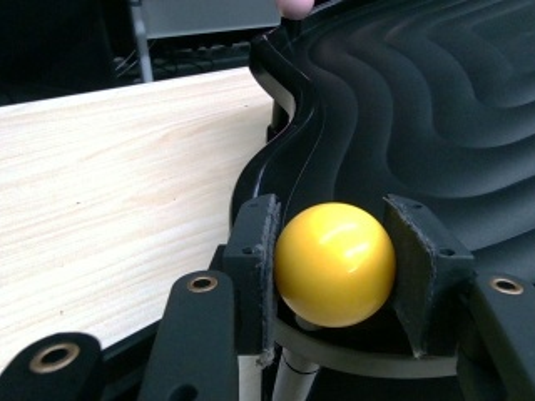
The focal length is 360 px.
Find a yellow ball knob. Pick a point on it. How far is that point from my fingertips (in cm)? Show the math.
Where the fingertips would meet: at (330, 224), depth ≈ 11.4 cm
Yellow ball knob: at (333, 263), depth ≈ 8.5 cm
Forward = object depth - fingertip depth = 8.5 - 11.4 = -2.9 cm
Right of the fingertips ≈ -0.2 cm
Down from the fingertips ≈ 0.7 cm
Total distance = sqrt(forward^2 + right^2 + down^2) = sqrt((-2.9)^2 + (-0.2)^2 + 0.7^2) = 3.0 cm
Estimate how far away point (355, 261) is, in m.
0.086
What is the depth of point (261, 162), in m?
0.173
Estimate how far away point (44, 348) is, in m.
0.056
